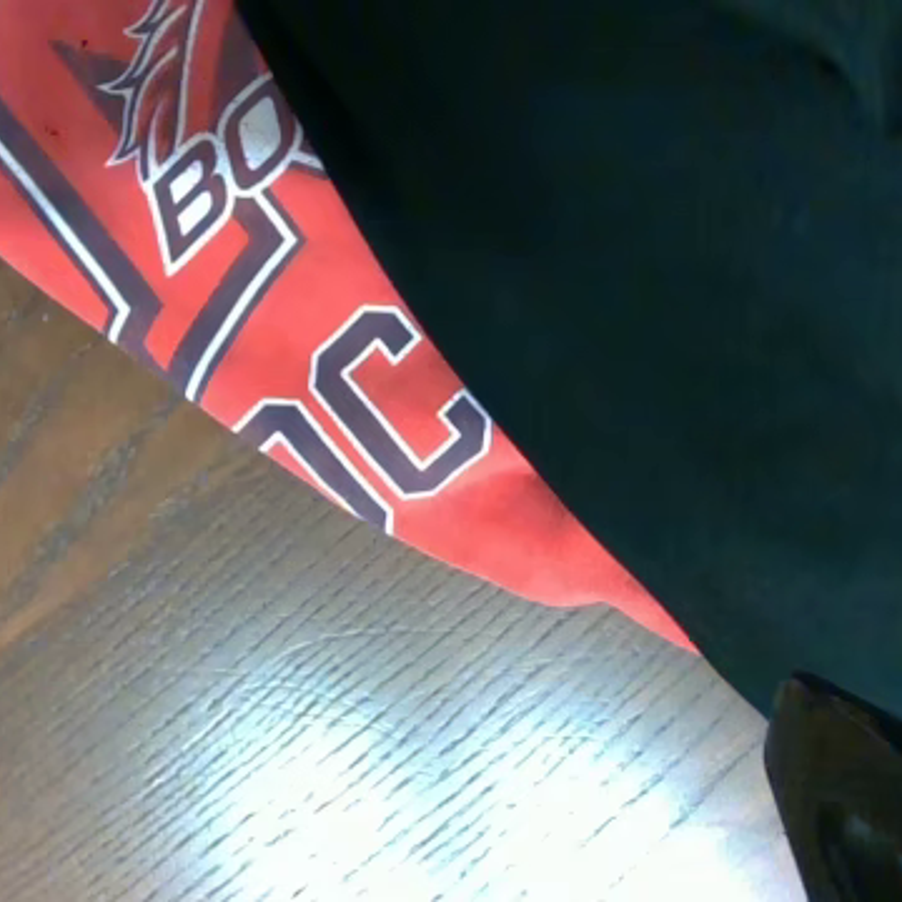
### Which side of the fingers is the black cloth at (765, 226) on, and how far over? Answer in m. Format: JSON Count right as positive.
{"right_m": 0.099}

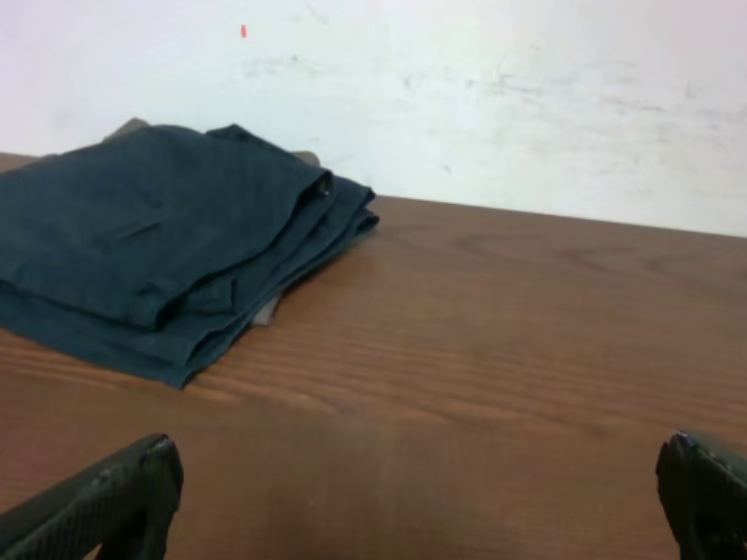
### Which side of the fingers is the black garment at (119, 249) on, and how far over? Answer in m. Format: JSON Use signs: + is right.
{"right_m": -0.220}

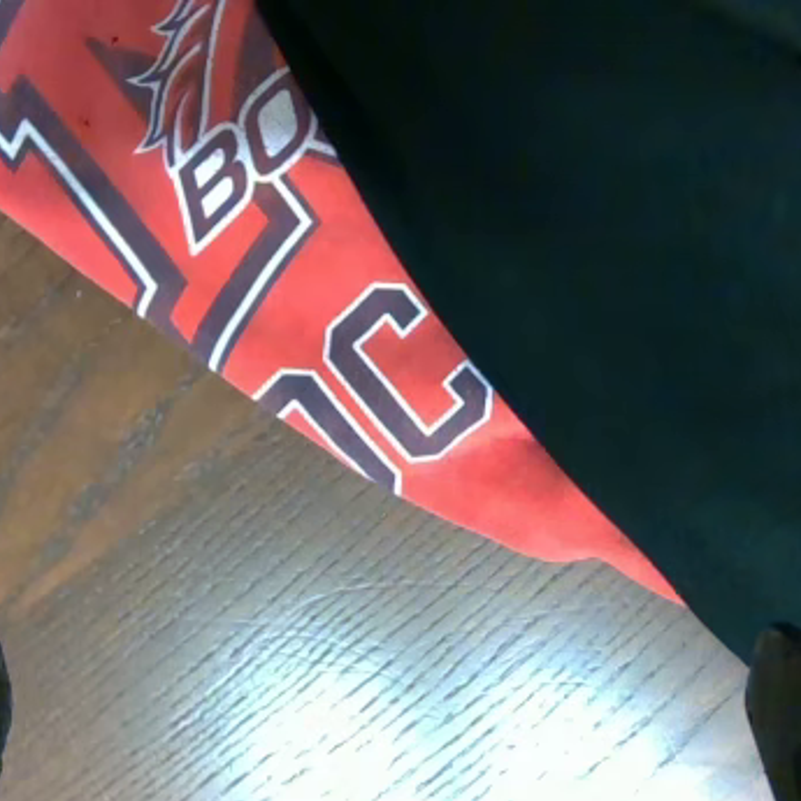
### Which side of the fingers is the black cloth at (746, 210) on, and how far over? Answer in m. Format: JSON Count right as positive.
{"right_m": 0.099}

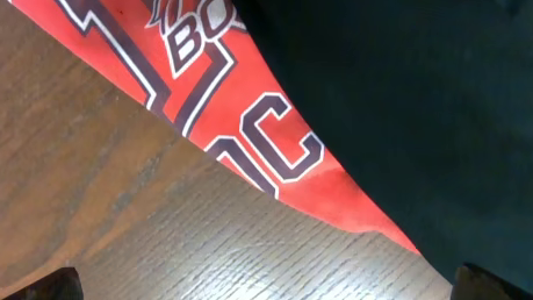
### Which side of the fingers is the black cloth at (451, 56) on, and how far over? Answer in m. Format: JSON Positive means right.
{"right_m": 0.099}

